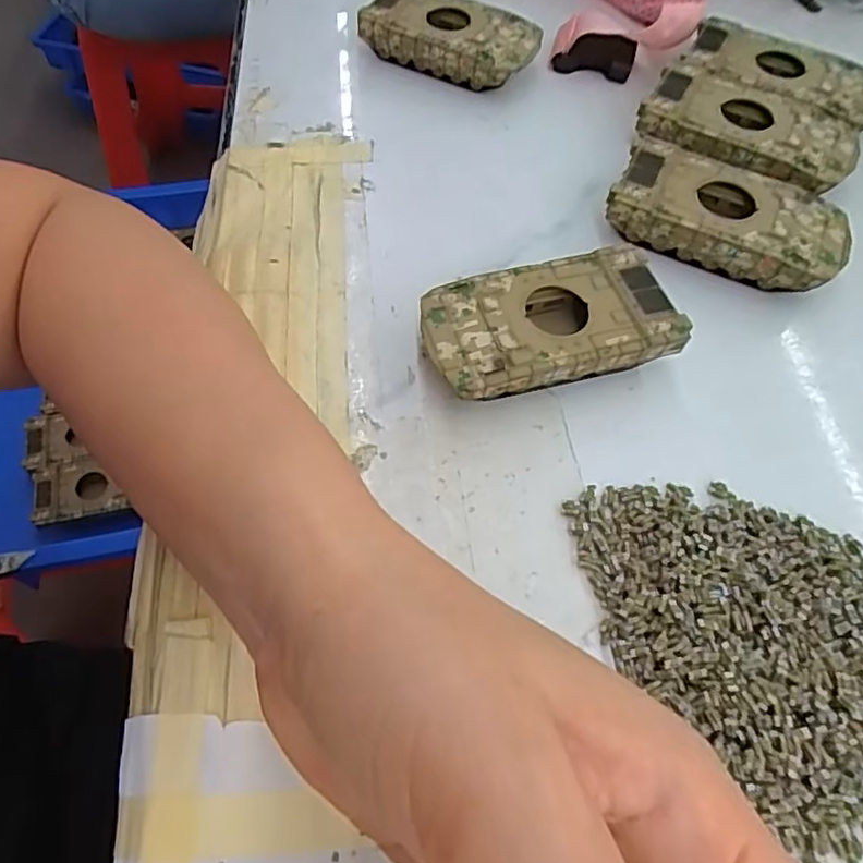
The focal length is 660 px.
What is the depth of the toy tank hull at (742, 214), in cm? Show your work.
Edges: (614, 183), (848, 261)
Real size ~ 11.2 cm
Size in pixels = sqrt((848 - 614)**2 + (261 - 183)**2) = 247 px
Depth = focal length * real size / size in pixels = 660 * 11.2 / 247 = 29.9 cm
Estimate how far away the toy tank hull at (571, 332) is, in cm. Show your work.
Edges: (421, 350), (668, 298)
Real size ~ 10.3 cm
Size in pixels = sqrt((668 - 421)**2 + (350 - 298)**2) = 252 px
Depth = focal length * real size / size in pixels = 660 * 10.3 / 252 = 27.0 cm
